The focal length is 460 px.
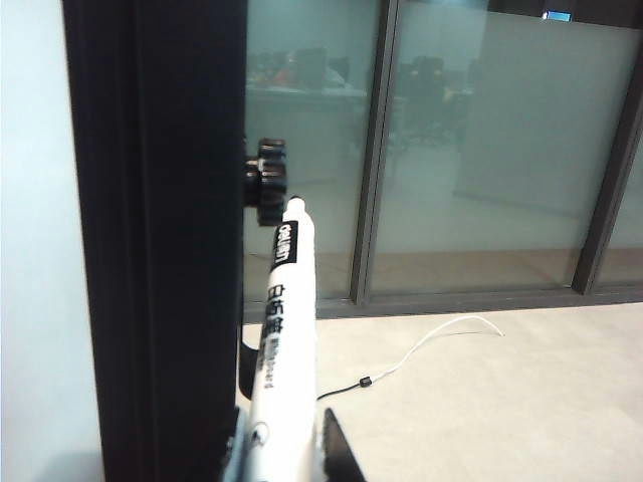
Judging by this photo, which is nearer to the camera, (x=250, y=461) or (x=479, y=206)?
(x=250, y=461)

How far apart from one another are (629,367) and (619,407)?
278mm

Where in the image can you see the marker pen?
(283, 340)

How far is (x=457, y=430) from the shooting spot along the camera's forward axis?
1.31m

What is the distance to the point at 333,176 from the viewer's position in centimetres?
160.5

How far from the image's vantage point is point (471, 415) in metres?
1.38

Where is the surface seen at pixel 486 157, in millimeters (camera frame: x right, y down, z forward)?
(586, -303, 1685)

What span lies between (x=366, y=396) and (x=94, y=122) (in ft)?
4.70

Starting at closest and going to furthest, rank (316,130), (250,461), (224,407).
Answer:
(250,461) < (224,407) < (316,130)

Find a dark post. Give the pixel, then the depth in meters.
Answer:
[161,241], 0.102 meters

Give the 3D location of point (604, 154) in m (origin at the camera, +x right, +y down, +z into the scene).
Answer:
(1.069, -0.330, 1.772)

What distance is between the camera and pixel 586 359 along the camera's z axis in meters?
1.69

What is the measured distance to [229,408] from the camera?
119mm

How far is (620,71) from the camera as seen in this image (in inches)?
64.91

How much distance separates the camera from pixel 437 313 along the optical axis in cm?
192.5

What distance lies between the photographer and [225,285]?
10.7 centimetres

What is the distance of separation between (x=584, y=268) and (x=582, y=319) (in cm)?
22.3

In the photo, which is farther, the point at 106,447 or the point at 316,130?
the point at 316,130

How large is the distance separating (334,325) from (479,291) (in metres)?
0.64
